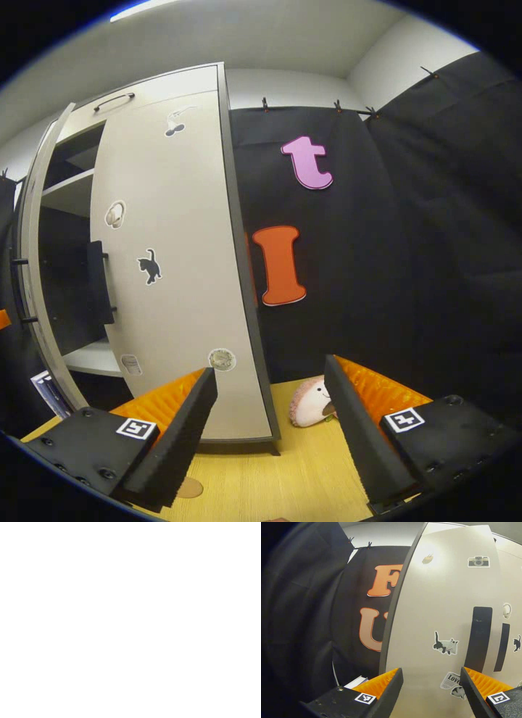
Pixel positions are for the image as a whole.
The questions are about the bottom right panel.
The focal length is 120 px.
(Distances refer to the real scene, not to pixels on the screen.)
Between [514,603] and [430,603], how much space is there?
25.8cm

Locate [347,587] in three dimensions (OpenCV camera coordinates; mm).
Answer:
(-356, -263, 837)

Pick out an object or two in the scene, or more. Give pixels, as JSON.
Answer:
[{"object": "door handle", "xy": [478, 637]}]

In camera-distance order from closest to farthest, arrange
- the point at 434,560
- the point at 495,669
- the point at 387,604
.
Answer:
the point at 495,669, the point at 434,560, the point at 387,604

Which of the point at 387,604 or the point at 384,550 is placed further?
the point at 384,550

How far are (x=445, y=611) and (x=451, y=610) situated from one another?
1.4 centimetres

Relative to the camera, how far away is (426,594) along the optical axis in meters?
0.274

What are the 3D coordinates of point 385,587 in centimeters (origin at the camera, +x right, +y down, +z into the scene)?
(-5.5, -25.1, 79.3)

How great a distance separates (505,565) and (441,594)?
28.7 centimetres

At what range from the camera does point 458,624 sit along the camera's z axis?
0.744 feet

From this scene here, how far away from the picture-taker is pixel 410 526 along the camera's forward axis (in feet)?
3.111

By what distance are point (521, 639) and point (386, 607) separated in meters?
0.717

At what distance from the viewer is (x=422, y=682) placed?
24.8 cm

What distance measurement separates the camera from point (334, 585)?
2.584 feet

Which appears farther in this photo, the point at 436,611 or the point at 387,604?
the point at 387,604

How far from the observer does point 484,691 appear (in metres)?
0.064

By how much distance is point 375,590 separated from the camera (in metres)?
0.806

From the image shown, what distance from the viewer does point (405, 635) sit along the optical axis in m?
0.281
